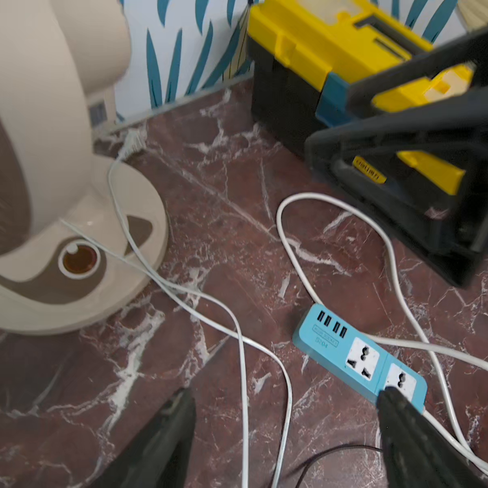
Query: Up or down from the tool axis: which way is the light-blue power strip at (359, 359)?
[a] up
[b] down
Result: [b] down
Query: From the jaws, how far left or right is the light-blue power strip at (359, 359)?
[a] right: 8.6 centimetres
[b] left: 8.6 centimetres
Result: [a] right: 8.6 centimetres
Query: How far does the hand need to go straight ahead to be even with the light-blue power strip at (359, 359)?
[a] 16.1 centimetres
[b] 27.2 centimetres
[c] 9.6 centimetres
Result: [a] 16.1 centimetres
